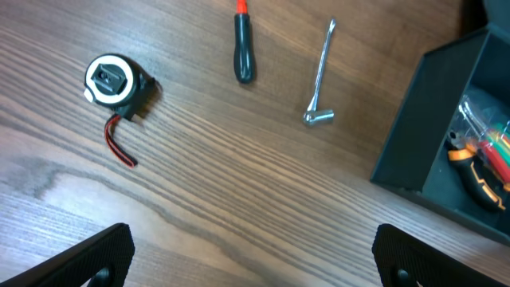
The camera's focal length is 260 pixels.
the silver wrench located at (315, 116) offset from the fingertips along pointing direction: 21.1 cm
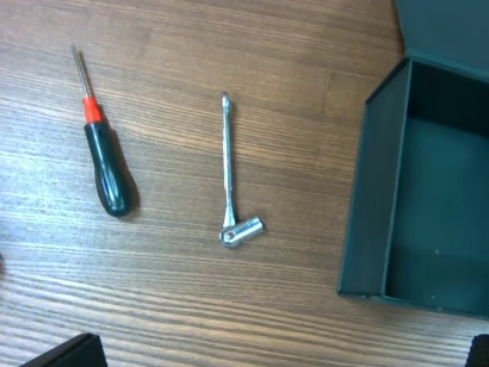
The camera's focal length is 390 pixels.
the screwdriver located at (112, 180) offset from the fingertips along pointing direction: 20.0 cm
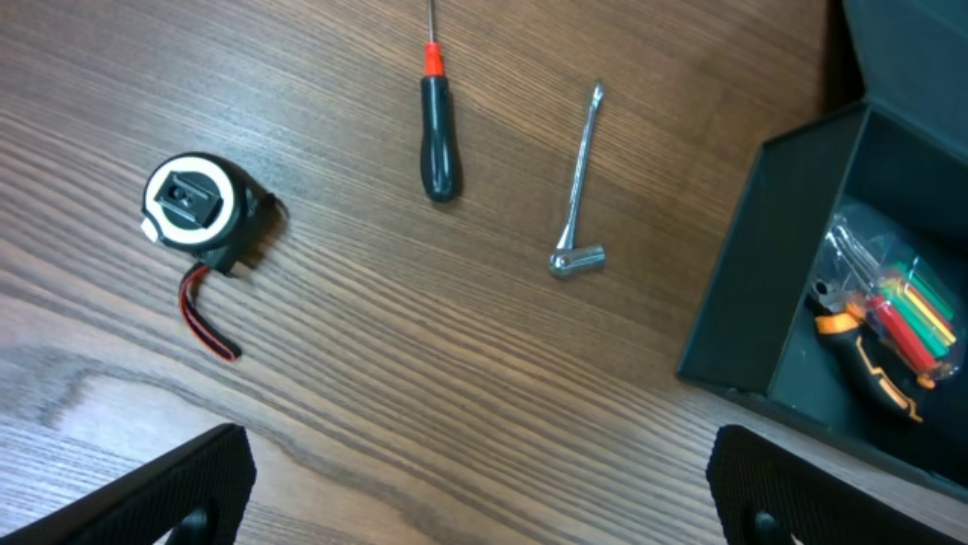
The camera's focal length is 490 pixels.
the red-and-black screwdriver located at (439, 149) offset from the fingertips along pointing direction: 22.3 cm
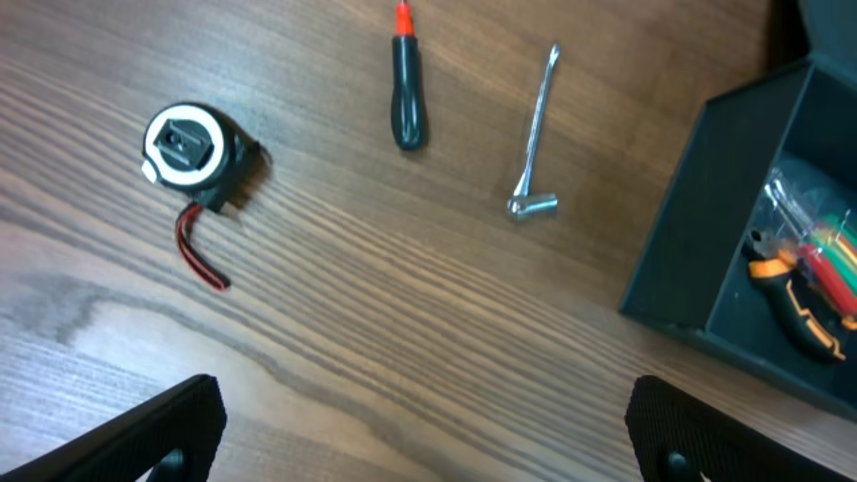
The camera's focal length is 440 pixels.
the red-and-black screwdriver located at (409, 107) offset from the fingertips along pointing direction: 22.1 cm
